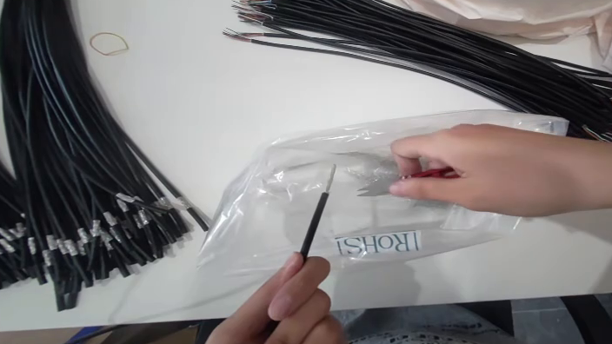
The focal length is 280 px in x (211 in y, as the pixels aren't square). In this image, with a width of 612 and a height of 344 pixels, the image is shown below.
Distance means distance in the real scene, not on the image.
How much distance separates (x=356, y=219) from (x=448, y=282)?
122mm

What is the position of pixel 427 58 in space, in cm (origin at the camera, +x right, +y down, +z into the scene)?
(14.4, -18.2, 29.0)

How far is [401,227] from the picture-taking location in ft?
0.94

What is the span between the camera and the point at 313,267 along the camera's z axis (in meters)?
0.17

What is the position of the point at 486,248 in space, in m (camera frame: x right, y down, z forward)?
(0.190, 0.109, 0.275)

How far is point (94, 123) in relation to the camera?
0.34 meters

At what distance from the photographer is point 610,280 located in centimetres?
25.6

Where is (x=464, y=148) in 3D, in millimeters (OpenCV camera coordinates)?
(79, -15, 125)

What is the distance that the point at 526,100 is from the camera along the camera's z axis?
0.883 feet

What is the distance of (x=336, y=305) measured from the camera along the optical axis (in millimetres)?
293

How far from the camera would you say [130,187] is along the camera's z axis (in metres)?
0.31

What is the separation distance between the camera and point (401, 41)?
29.1cm

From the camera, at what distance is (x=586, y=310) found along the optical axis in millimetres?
367
